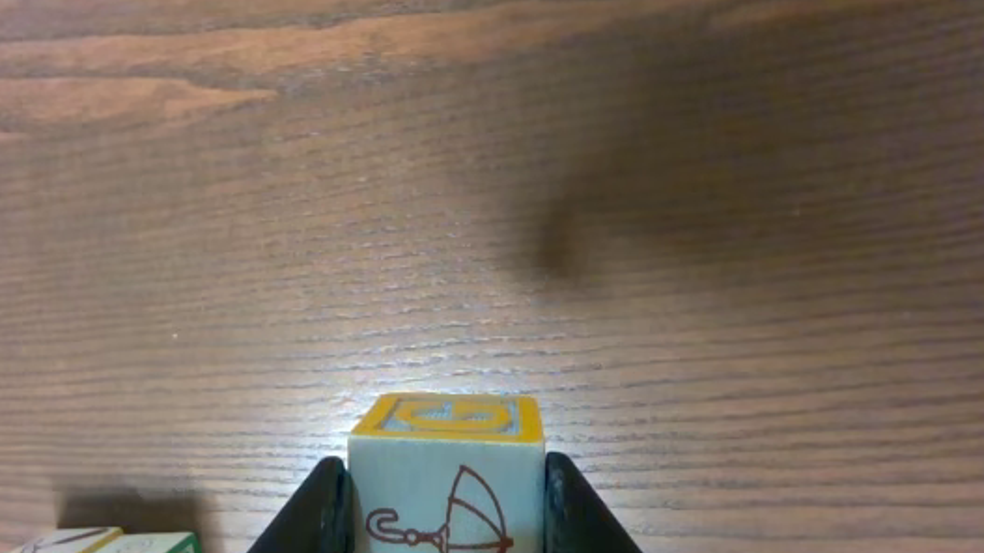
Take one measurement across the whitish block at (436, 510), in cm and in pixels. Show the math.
Real size ≈ 2.6 cm
Edge pixels: (357, 510), (542, 510)
Size in pixels = 542 - 357 = 185 px
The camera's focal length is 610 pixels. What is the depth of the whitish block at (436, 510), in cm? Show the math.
Depth = focal length · real size / size in pixels = 610 · 2.6 / 185 = 8.6 cm
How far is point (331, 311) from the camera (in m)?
0.202
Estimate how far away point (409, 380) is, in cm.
19.7
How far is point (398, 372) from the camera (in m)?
0.198
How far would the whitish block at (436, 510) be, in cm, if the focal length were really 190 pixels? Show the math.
Depth = focal length · real size / size in pixels = 190 · 2.6 / 185 = 2.7 cm
